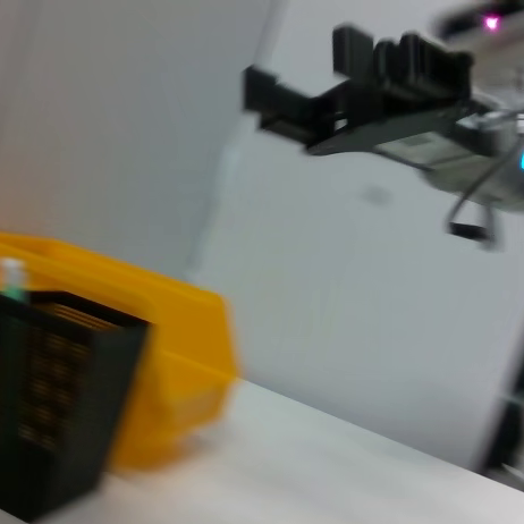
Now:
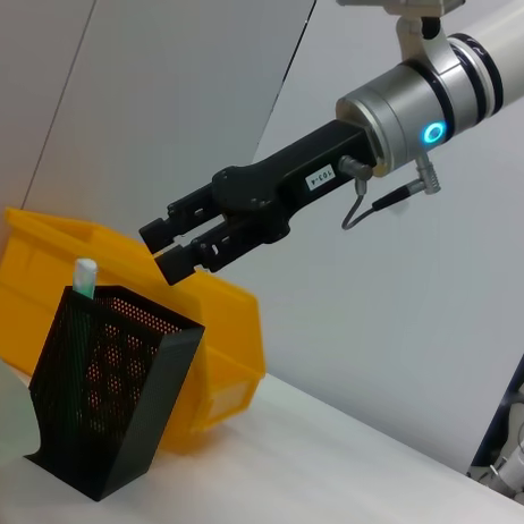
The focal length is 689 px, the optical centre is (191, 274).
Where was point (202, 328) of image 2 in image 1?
[149, 325]
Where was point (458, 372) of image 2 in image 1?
[453, 367]
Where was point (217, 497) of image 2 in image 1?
[183, 512]
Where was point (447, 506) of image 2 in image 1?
[448, 507]
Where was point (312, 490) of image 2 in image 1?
[295, 499]
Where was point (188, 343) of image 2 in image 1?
[131, 341]
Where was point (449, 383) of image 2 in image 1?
[444, 380]
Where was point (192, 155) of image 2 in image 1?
[153, 163]
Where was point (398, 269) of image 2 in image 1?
[380, 264]
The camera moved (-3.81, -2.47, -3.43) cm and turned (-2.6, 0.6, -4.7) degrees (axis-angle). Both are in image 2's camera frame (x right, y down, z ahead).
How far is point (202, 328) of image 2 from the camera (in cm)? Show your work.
Match in image 1: (149, 325)
Lens distortion: small
With the camera's turn undone = (149, 325) rotated by (2.6, -0.6, 4.7) degrees = (139, 290)
Shift in x = 139 - 202 = -63 px
Pixels from centre = 139 - 191 = -52 px
Depth = (focal length * move right - pixels from centre * move ahead) / shift = (689 * (-3.81) - (-52) * (-3.43)) / (-63) = (-2625.09 - 178.36) / (-63) = -2803.45 / (-63) = 44.5 cm
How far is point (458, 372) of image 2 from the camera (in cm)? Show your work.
Match in image 1: (453, 367)
Lens distortion: small
With the camera's turn undone = (453, 367) rotated by (2.6, -0.6, 4.7) degrees = (436, 356)
Shift in x = 436 - 458 = -22 px
Pixels from centre = 436 - 191 = 245 px
Depth = (focal length * move right - pixels from centre * move ahead) / shift = (689 * (-3.81) - 245 * (-3.43)) / (-22) = (-2625.09 - (-840.35)) / (-22) = -1784.74 / (-22) = 81.1 cm
